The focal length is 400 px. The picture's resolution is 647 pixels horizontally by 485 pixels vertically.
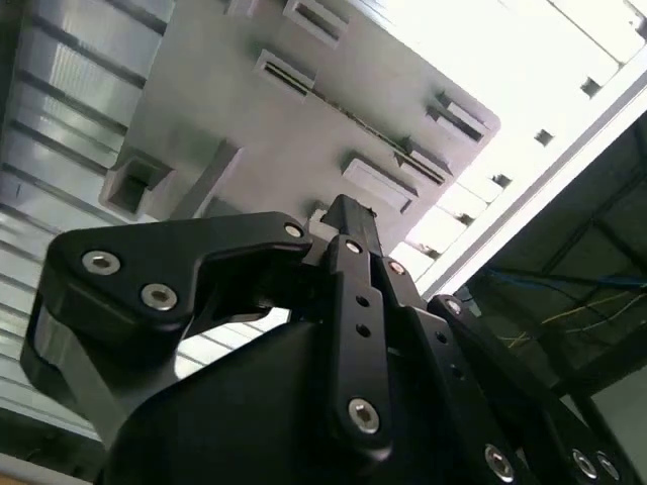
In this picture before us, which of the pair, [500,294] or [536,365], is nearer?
[500,294]

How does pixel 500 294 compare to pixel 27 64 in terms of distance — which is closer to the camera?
pixel 27 64

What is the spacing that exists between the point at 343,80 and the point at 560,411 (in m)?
0.223

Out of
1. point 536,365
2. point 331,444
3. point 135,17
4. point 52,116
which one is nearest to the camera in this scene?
point 331,444

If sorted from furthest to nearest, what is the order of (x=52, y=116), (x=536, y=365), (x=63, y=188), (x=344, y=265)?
(x=536, y=365) → (x=63, y=188) → (x=52, y=116) → (x=344, y=265)

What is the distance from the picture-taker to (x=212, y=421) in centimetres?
6.1

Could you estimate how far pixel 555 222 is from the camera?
118.6 centimetres

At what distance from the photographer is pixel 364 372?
0.074 meters

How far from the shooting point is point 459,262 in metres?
0.341

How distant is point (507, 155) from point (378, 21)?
131 millimetres

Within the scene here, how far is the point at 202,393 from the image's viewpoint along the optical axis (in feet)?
0.210

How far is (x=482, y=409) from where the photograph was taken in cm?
7.7

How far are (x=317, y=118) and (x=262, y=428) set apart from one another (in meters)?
0.237

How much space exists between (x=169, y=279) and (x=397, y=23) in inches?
9.16

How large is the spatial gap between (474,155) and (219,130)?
0.591 ft

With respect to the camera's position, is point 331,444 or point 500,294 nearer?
point 331,444

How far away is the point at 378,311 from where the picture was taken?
0.313 ft

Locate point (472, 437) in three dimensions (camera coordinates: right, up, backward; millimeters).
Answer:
(26, -34, -69)

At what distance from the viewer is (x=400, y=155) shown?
0.892 feet

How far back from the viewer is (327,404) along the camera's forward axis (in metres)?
0.064

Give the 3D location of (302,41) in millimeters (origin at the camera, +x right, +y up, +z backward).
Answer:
(-12, 123, -247)

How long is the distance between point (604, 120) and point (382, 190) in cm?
15.9

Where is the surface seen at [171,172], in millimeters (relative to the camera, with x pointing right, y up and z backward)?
(-111, 49, -293)
